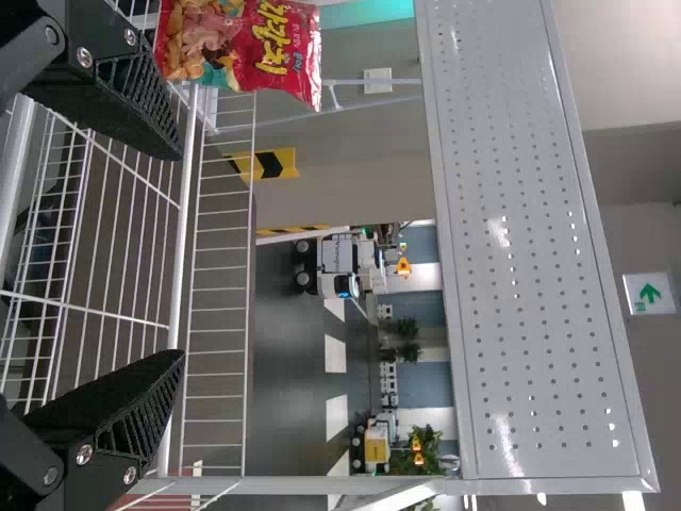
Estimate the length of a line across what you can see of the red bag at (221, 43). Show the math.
Physical span ≈ 21.7 cm
Endpoints: (159, 34), (319, 58)
Span in pixels = √((319 − 159)² + (58 − 34)²) = 162 px
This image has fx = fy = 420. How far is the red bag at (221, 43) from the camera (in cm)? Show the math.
Depth = focal length × physical span ÷ span in pixels = 420 × 21.7 ÷ 162 = 56.3 cm
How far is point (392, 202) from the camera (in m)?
2.142
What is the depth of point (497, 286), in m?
0.492
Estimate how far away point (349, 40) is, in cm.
188.1
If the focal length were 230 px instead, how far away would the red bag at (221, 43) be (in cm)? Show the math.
Depth = focal length × physical span ÷ span in pixels = 230 × 21.7 ÷ 162 = 30.8 cm
